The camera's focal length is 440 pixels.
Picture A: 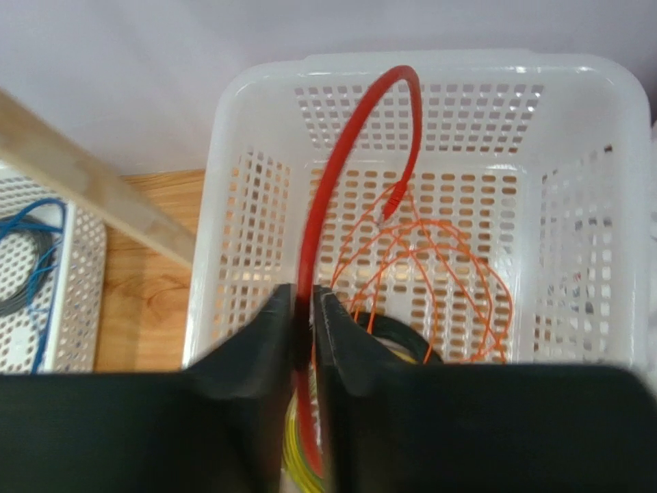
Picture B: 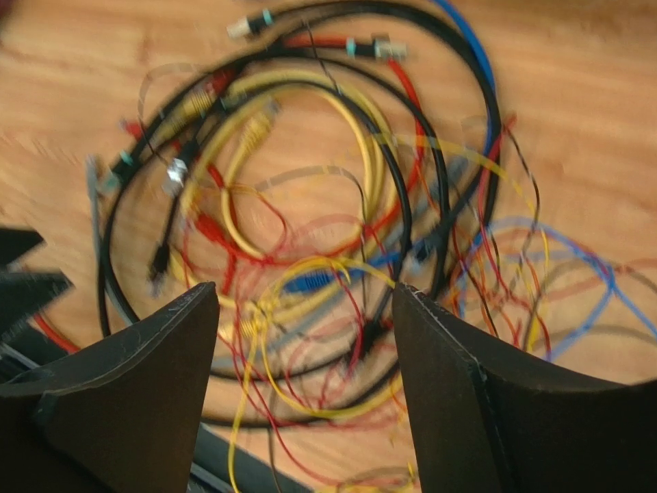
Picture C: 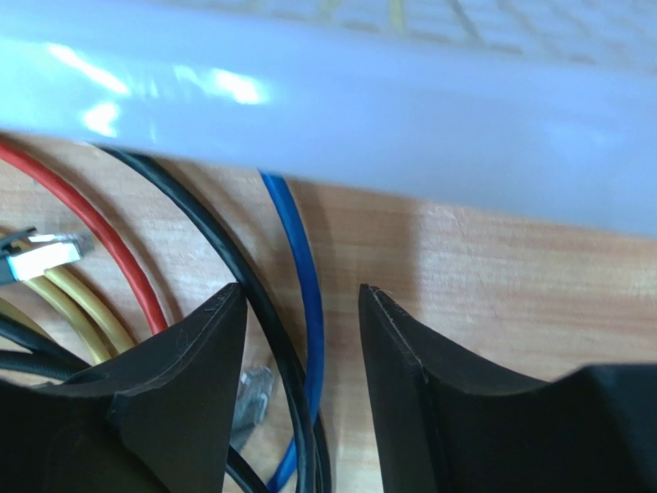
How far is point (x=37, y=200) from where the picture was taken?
~15.1cm
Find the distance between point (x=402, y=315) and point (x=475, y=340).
~5.5cm
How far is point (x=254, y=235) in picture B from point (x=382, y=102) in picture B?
~13.9cm
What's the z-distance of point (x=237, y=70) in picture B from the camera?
~35.5cm
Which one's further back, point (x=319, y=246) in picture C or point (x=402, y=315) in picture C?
point (x=319, y=246) in picture C
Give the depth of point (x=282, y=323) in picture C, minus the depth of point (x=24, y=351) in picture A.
-29.2cm
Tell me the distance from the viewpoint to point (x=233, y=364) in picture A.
~8.0cm
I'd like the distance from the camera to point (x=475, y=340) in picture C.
~15.5cm
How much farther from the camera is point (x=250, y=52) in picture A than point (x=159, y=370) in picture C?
25.1cm
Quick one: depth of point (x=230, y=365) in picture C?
~11.6cm
